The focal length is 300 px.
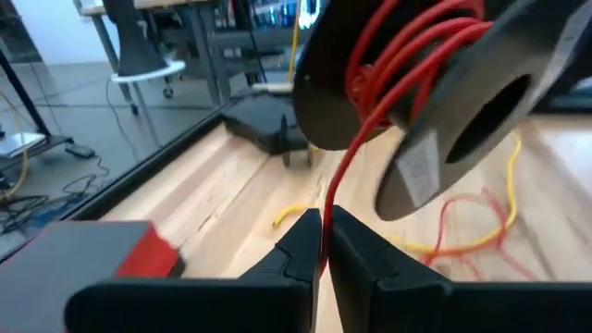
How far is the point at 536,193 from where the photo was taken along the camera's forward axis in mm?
292

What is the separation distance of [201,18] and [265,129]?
2.159 metres

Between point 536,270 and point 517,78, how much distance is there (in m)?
0.215

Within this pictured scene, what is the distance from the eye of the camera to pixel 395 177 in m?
0.068

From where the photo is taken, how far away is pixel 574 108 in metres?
0.416

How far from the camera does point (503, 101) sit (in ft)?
0.257

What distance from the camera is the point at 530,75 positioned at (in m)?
0.070

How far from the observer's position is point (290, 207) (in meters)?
0.312

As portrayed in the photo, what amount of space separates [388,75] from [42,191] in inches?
97.32

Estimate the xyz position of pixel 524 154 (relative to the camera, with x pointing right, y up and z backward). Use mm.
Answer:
(267, 17, -350)

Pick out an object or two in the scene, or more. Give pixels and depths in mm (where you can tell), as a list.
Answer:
- black spool [481,102]: 66 mm
- red cord [328,203]

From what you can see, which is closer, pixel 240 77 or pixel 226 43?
pixel 226 43

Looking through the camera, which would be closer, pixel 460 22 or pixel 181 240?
pixel 460 22

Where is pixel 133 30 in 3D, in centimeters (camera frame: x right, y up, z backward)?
(-83.7, 70.8, -150.7)

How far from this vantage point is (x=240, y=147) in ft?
1.498

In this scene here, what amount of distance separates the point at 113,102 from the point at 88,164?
1.650 m

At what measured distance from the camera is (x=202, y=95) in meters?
3.224

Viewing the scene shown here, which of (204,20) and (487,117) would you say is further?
(204,20)
